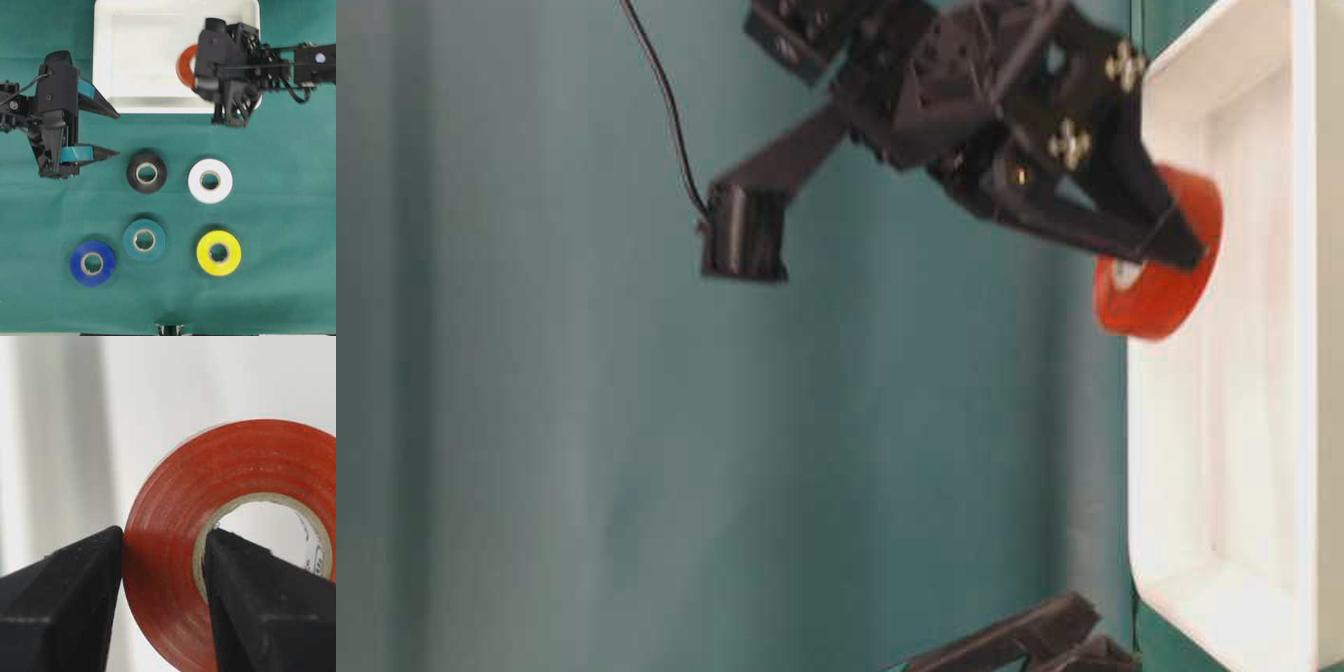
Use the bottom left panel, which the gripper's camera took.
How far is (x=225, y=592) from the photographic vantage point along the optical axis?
125 mm

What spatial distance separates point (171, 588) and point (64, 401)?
11.3 cm

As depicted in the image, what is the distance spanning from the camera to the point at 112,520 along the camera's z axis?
0.781ft

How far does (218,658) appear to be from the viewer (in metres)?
0.137

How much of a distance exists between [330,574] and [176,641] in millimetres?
41

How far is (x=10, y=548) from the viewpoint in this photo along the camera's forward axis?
19.1cm

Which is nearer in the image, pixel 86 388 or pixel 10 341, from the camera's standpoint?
pixel 10 341

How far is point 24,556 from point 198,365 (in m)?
0.111

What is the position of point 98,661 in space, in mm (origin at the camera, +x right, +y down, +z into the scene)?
(-15, 34, 134)

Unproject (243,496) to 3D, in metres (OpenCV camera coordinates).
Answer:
(0.018, -0.002, 0.150)

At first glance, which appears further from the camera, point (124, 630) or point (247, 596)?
point (124, 630)

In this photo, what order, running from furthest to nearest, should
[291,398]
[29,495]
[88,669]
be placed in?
[291,398]
[29,495]
[88,669]

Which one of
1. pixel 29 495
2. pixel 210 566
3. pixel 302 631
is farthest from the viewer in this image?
pixel 29 495

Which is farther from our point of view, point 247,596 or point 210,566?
point 210,566

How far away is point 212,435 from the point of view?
0.149 meters

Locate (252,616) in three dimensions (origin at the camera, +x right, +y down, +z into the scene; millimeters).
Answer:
(14, 18, 99)

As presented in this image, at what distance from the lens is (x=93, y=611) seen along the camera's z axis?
0.414 feet

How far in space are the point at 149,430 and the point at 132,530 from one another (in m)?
0.101

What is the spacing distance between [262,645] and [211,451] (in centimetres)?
6.8

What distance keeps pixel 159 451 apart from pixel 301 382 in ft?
0.219

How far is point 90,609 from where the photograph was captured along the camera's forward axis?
0.124 meters

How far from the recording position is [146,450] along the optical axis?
0.800 feet

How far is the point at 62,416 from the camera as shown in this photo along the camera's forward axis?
0.234 meters
